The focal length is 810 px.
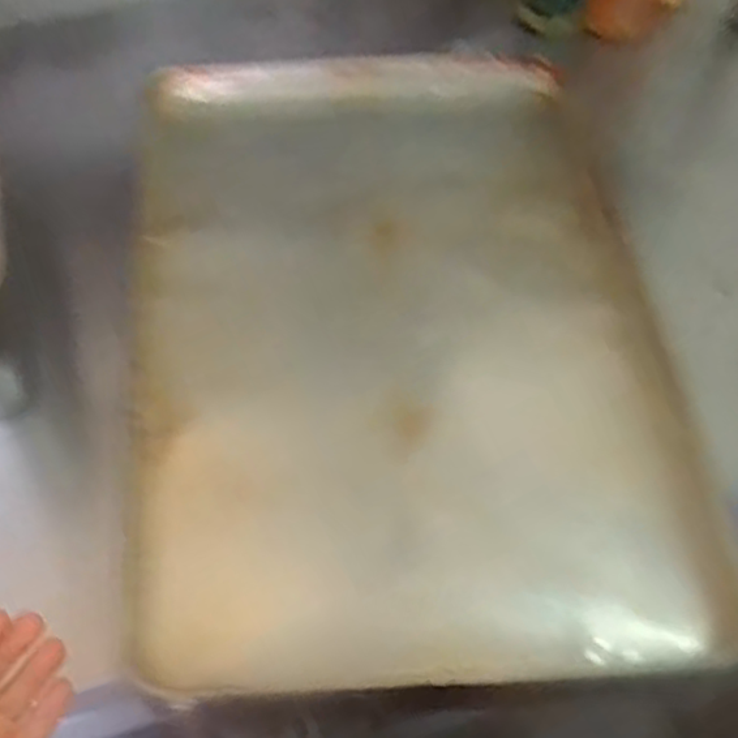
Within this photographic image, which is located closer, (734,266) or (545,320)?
(545,320)

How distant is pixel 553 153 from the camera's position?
77.5cm

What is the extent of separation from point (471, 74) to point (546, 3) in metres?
0.240

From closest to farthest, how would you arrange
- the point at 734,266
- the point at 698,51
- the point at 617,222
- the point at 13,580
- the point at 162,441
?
the point at 162,441
the point at 13,580
the point at 617,222
the point at 734,266
the point at 698,51

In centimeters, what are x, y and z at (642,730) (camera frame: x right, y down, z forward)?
(42.9, 56.8, 123.0)

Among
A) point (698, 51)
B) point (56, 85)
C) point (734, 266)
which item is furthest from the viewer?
point (698, 51)

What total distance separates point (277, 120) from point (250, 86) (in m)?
0.050

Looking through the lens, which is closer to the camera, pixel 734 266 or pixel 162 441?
pixel 162 441

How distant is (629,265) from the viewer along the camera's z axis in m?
0.692

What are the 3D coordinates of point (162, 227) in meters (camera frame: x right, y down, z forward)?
(-0.174, -0.115, 0.699)

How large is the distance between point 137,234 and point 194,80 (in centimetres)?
18.8

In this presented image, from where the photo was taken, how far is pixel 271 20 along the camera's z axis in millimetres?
983

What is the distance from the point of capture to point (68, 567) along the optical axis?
68.7 cm

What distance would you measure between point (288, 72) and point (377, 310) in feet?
0.883

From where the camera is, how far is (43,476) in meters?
0.702

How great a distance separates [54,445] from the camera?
73.7 centimetres

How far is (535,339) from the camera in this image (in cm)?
66.4

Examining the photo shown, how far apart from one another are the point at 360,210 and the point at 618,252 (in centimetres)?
21.9

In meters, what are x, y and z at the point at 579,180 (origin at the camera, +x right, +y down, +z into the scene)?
(0.181, -0.158, 0.753)

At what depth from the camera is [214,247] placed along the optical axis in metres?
0.704

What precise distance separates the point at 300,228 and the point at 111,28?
39.9 cm

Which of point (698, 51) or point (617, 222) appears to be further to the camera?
point (698, 51)

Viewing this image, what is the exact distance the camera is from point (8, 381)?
2.139ft
